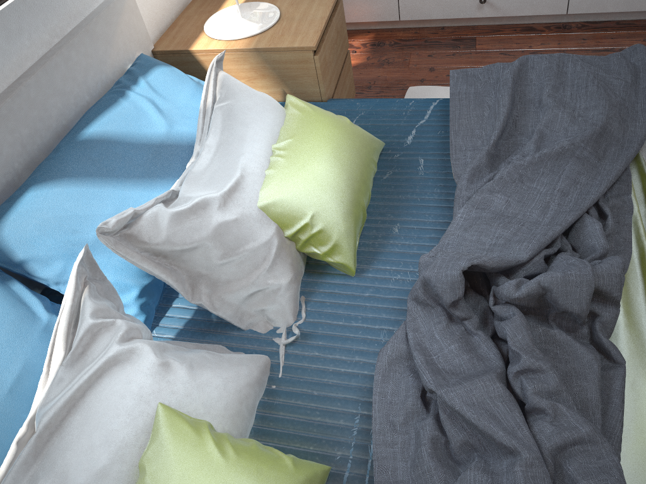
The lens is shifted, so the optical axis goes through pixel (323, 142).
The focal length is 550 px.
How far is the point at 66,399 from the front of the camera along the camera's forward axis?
2.98 feet

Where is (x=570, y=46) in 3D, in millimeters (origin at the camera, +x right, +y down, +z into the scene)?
(1106, -426, 2458)

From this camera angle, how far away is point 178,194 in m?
1.31

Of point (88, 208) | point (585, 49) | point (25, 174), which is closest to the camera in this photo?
point (88, 208)

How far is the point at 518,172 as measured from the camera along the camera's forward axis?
4.21 ft

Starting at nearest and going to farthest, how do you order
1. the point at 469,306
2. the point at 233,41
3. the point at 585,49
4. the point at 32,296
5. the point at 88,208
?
the point at 469,306 → the point at 32,296 → the point at 88,208 → the point at 233,41 → the point at 585,49

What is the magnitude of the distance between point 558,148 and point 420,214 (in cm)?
37

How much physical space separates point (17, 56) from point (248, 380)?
0.99 m

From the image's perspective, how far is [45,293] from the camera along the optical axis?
4.68 feet

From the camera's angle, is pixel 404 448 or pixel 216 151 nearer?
pixel 404 448

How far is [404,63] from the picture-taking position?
256cm

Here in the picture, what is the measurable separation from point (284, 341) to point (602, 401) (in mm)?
615

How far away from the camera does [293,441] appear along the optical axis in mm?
1039

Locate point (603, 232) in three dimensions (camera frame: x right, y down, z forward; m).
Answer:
(0.57, 0.18, 1.12)

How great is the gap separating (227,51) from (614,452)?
1487mm

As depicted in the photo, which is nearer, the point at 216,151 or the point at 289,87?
the point at 216,151

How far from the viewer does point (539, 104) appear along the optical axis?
4.97 feet

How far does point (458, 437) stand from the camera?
889 millimetres

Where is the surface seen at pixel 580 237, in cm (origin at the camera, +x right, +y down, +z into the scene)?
(53, 20, 113)

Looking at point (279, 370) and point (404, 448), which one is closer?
point (404, 448)

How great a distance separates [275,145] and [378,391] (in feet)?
2.09

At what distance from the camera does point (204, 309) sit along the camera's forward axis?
131cm

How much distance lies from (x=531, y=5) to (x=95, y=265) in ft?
7.33
